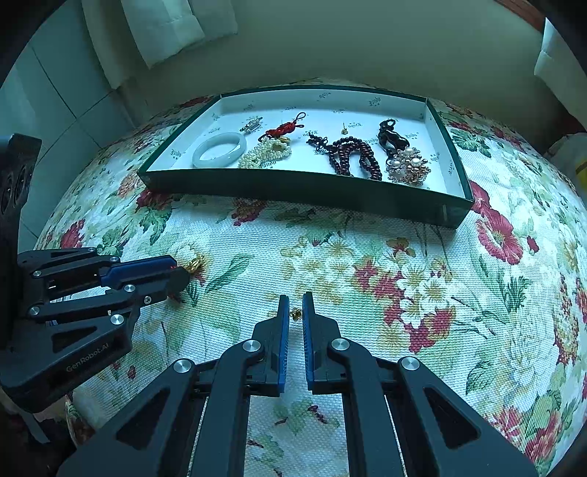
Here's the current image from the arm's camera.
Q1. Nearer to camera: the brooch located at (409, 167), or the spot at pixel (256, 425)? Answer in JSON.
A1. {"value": "spot at pixel (256, 425)"}

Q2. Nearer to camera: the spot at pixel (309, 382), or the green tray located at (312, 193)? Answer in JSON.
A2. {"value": "spot at pixel (309, 382)"}

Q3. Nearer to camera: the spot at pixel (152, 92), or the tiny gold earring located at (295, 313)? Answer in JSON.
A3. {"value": "tiny gold earring located at (295, 313)"}

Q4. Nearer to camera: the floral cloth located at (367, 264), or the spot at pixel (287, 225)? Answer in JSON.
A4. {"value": "floral cloth located at (367, 264)"}

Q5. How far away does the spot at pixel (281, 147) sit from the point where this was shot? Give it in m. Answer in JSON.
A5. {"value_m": 0.225}

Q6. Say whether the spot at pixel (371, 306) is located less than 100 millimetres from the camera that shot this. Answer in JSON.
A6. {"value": false}

